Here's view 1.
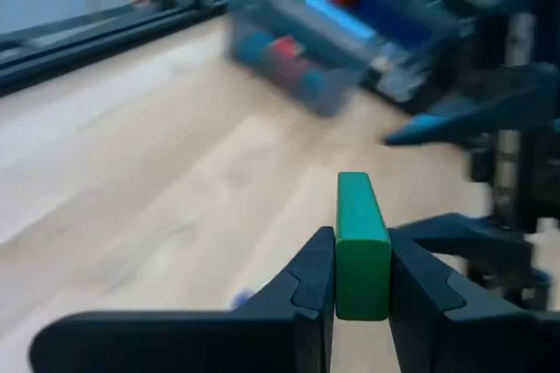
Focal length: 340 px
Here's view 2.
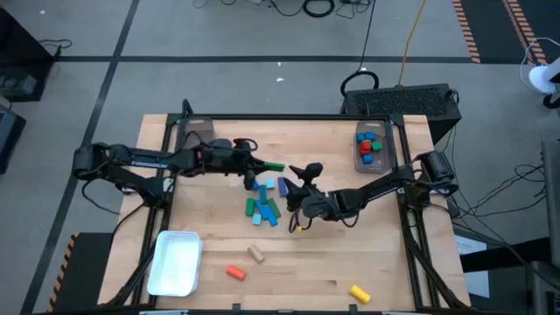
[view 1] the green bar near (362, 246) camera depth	8cm.
